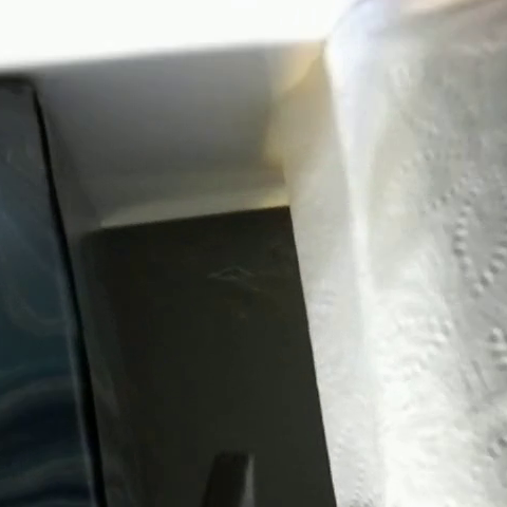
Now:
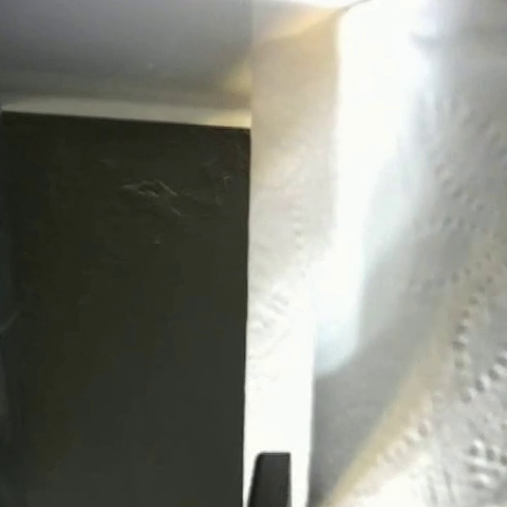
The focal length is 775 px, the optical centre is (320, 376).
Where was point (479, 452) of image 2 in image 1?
[498, 338]
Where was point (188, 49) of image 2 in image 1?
[226, 116]
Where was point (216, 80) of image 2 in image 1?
[256, 154]
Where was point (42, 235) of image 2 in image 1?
[148, 326]
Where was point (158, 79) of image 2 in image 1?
[213, 159]
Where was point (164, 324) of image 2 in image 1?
[259, 387]
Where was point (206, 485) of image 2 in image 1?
out of view
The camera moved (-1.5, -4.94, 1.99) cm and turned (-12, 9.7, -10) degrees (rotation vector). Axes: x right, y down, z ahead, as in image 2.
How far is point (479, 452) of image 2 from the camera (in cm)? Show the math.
Match in image 1: (498, 338)
Lens distortion: small
With the camera's turn undone = (498, 338) rotated by (12, -9.7, 10) degrees = (385, 195)
Disparity in y = 195 - 452 = -257 px
Pixels from centre = 195 - 376 = -181 px
Depth = (focal length * move down - pixels from centre * move ahead) / disparity = (775 * (-4.94) - (-181) * 1.99) / (-257) = (-3828.5 - (-360.19)) / (-257) = -3468.31 / (-257) = 13.5 cm
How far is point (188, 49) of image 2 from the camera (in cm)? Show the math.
Match in image 1: (226, 116)
Lens distortion: small
With the camera's turn undone = (226, 116) rotated by (12, -9.7, 10) degrees = (141, -121)
Disparity in y = -121 - 49 = -170 px
Pixels from centre = -121 - 376 = -497 px
Depth = (focal length * move down - pixels from centre * move ahead) / disparity = (775 * (-4.94) - (-497) * 1.99) / (-170) = (-3828.5 - (-989.03)) / (-170) = -2839.47 / (-170) = 16.7 cm
